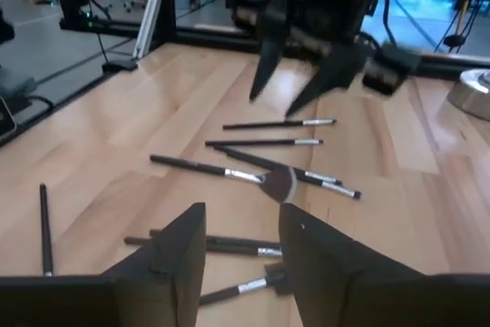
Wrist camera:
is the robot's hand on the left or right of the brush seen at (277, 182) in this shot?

Left

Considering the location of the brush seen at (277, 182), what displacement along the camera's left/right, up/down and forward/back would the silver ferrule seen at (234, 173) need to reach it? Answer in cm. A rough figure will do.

4 centimetres right, 1 centimetre down, 1 centimetre back

